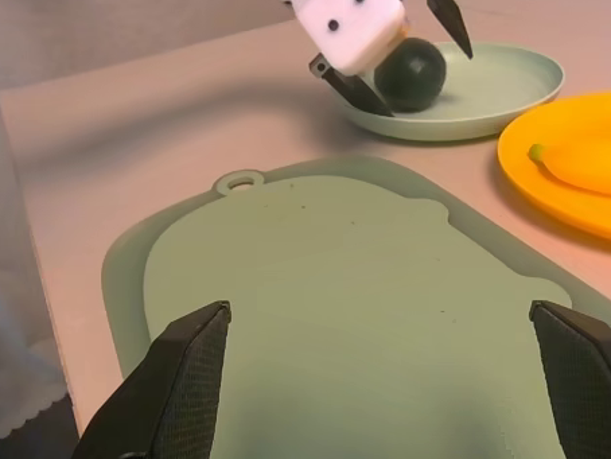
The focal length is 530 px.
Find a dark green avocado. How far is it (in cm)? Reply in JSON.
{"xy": [411, 77], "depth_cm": 40.1}
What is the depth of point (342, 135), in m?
0.424
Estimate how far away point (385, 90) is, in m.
0.415
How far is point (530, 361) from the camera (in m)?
0.229
